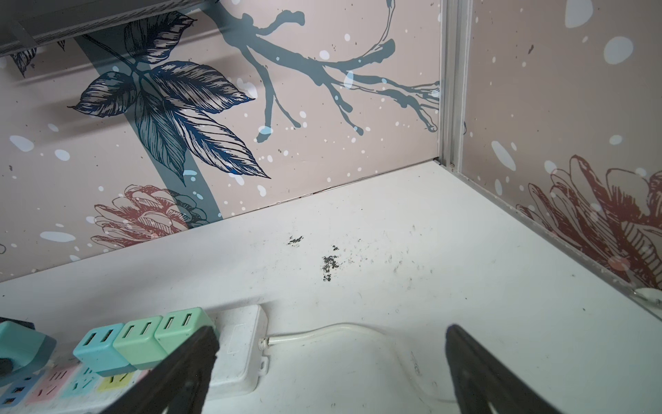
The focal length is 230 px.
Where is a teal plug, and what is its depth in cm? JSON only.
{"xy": [136, 344], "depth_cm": 22.2}
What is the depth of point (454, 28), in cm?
43.2
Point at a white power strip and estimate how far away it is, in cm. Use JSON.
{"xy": [60, 394], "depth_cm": 24.4}
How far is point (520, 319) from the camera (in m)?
0.233
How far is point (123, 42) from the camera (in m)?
0.408
